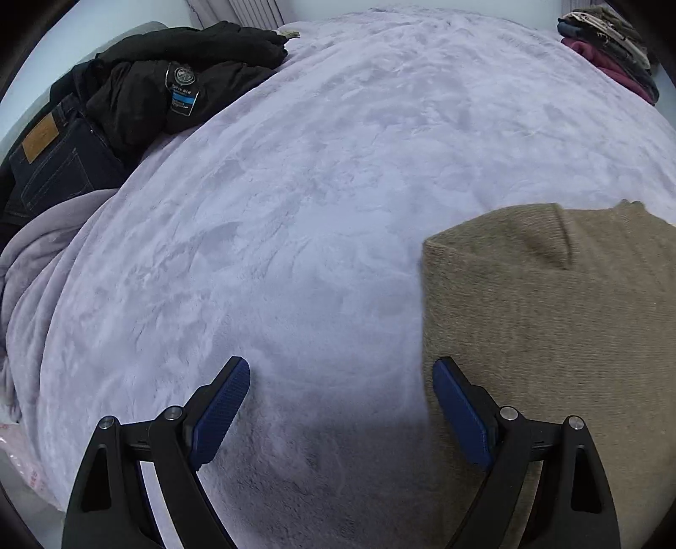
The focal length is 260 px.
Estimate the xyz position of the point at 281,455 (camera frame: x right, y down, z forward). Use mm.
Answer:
(-28, 80, 103)

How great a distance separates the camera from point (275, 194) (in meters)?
0.17

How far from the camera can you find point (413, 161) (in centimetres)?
15.8

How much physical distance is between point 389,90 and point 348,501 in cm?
32.2

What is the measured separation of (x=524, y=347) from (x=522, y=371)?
0.01 m

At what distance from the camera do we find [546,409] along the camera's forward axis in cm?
8.0

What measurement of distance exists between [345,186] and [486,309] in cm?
11.4

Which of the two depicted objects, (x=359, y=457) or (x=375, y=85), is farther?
(x=375, y=85)

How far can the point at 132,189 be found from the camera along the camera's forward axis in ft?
0.92

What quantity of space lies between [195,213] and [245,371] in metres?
0.16

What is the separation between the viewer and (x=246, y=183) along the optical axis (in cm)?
19.2

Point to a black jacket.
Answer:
[169,85]

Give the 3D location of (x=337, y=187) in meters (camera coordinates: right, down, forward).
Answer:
(-0.002, -0.066, 0.163)

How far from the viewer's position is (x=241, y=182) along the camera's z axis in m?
0.20

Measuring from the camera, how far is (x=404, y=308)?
0.12m

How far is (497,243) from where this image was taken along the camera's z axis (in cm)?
11.8

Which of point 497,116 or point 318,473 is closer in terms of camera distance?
point 318,473

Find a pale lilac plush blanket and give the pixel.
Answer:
(338,178)

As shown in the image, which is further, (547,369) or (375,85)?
(375,85)

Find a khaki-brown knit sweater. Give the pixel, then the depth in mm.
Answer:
(549, 330), 94 mm
